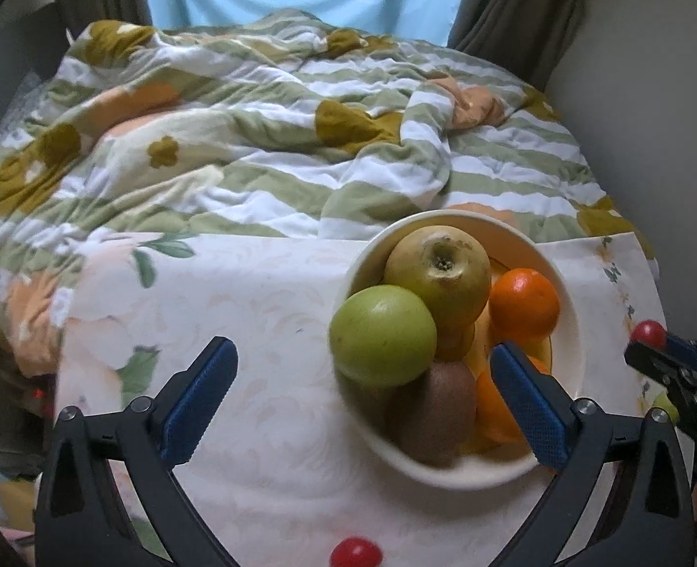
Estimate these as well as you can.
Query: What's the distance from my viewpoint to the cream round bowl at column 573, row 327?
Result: I'd say 19.9 centimetres.
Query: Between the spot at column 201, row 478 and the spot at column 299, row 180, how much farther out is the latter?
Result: Estimated 33.7 centimetres.
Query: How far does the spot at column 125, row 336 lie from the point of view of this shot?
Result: That's 18.8 centimetres.
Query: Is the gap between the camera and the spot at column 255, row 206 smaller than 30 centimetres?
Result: nope
